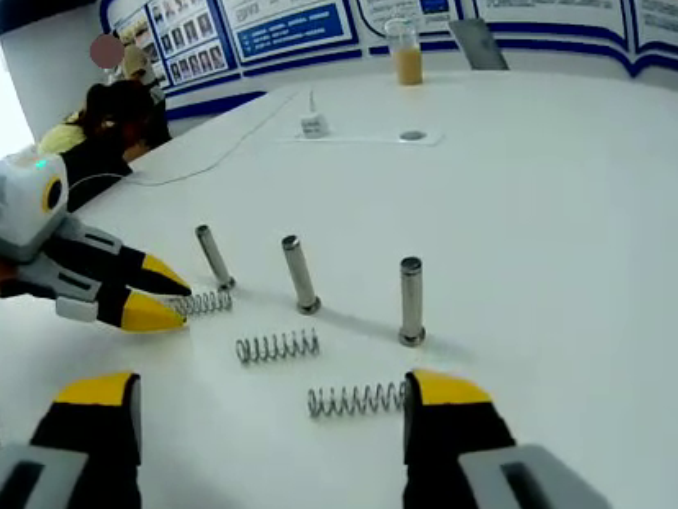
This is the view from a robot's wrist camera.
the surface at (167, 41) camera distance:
281.1 centimetres.
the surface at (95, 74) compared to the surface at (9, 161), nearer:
The surface at (9, 161).
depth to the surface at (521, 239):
25.7 centimetres.
